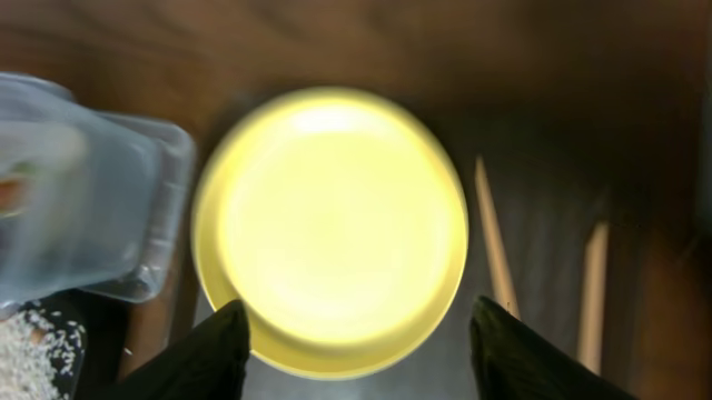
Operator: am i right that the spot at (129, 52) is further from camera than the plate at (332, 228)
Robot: Yep.
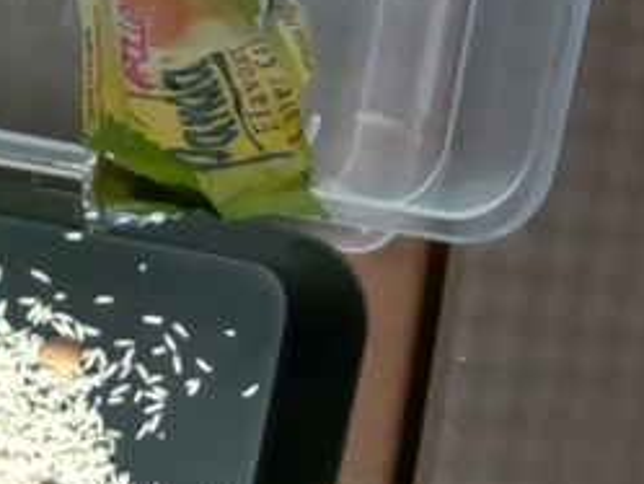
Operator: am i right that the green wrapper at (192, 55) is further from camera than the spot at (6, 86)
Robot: Nope.
